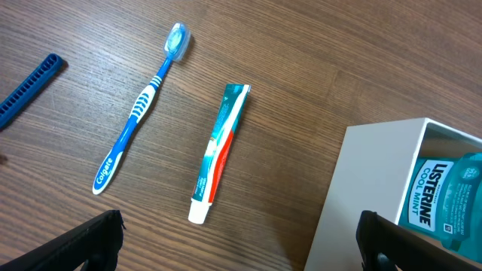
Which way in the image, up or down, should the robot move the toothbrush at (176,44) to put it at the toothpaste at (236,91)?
down
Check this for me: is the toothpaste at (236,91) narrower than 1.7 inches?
yes
